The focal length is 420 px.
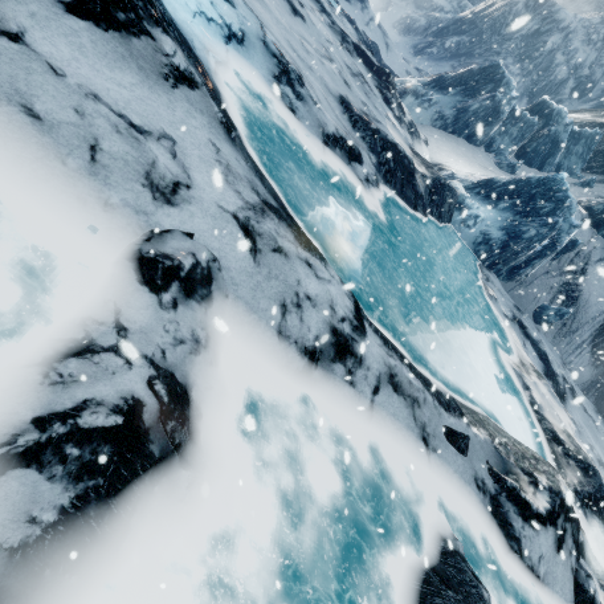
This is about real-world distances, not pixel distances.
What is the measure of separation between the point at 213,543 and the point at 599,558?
13.6 m

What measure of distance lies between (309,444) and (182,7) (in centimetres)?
905

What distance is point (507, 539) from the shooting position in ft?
25.7

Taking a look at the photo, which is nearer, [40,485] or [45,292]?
[40,485]

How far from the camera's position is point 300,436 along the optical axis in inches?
199

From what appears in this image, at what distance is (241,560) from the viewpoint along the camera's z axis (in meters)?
3.65

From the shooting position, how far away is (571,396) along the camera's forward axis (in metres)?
23.9

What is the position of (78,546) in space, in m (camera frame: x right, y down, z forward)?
(-1.44, 1.57, 2.52)

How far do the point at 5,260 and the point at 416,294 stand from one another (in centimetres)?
1122

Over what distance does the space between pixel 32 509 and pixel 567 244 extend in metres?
34.1

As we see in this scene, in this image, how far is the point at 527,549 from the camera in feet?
26.4

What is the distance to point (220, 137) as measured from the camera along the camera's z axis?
6.52 metres

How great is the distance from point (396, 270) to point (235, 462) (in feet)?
31.0

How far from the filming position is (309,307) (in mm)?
5997

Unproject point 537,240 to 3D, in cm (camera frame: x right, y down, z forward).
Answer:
(1402, -362, 2737)

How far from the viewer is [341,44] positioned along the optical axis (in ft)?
79.3

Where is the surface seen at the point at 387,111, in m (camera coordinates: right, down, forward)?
(4.63, -10.57, 24.87)

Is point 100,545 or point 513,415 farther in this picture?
point 513,415

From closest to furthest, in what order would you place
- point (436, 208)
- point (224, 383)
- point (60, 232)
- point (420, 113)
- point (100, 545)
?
point (100, 545), point (60, 232), point (224, 383), point (436, 208), point (420, 113)

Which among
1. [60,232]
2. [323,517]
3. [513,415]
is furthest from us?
[513,415]

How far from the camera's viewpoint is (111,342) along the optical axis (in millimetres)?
3344

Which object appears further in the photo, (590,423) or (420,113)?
(420,113)

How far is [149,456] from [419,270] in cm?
1276
